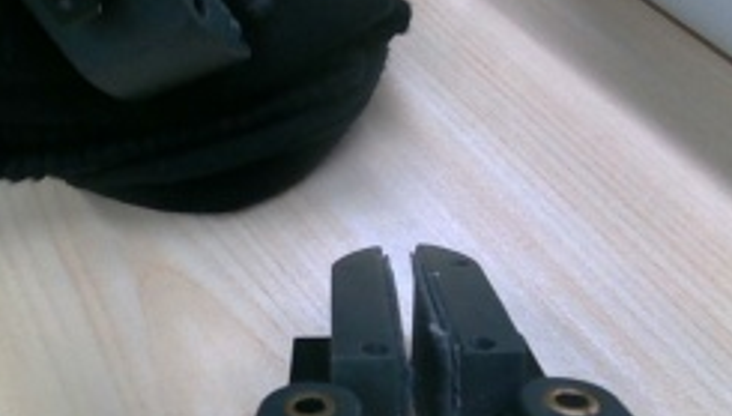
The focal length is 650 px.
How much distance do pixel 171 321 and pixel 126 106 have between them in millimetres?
41

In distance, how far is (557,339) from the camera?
0.12 meters

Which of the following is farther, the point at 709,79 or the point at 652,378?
the point at 709,79

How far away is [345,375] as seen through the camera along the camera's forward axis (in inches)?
2.52

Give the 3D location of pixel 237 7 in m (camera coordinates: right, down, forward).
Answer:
(-0.021, -0.033, 0.109)

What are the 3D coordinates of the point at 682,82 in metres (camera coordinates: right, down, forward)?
(0.072, -0.028, 0.153)

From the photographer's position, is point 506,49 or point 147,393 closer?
point 147,393

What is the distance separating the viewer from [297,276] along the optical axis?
0.421 ft

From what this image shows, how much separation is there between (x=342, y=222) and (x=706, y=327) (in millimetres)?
72

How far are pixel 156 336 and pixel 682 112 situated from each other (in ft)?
0.40

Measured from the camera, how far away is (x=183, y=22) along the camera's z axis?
9.0 cm

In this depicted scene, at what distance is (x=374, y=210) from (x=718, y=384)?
7.2cm

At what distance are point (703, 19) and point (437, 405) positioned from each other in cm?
12.6

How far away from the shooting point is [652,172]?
0.459 ft

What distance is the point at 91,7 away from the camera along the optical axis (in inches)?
3.48

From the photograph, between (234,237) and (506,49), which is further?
(506,49)

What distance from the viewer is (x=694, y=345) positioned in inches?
4.72

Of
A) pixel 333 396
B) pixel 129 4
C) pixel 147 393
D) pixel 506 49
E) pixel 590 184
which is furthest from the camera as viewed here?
pixel 506 49

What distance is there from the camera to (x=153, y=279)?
0.13 meters

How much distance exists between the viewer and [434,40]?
0.16 m

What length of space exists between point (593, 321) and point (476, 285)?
0.176 ft

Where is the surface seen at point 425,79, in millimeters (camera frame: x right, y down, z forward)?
(14, -30, 155)

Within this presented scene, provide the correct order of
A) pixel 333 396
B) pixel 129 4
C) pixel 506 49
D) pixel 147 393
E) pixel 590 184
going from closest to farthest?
1. pixel 333 396
2. pixel 129 4
3. pixel 147 393
4. pixel 590 184
5. pixel 506 49
